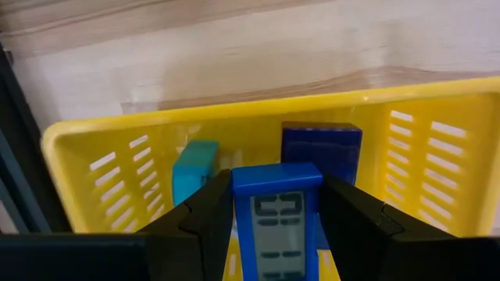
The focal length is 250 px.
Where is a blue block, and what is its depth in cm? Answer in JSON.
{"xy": [323, 144], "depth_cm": 10.4}
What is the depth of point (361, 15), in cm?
11.9
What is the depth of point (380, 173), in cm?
14.2
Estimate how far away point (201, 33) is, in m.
0.123
